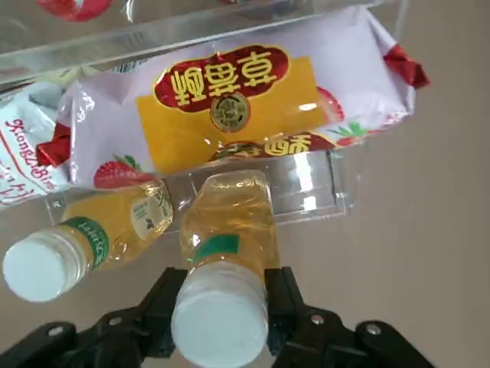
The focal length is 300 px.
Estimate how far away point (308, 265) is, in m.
0.330
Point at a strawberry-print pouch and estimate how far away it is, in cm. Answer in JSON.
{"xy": [324, 82], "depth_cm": 13.0}
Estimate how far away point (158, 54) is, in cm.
15.1
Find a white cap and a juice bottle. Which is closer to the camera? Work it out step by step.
White cap: pixel (220, 326), depth ≈ 10.4 cm
Juice bottle: pixel (104, 230), depth ≈ 21.3 cm
Depths: 10.4 < 21.3
Answer: white cap
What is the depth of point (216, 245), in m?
0.138
